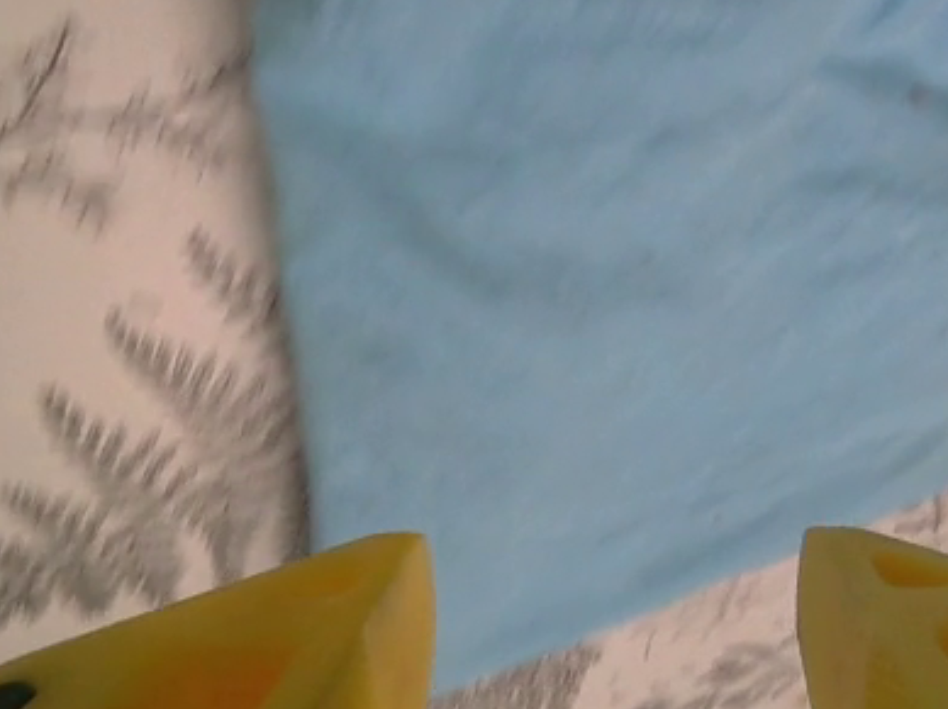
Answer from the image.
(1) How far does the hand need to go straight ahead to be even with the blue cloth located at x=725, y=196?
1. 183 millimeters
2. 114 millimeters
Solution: 2.
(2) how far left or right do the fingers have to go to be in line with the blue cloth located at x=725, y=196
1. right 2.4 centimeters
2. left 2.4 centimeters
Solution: 1.
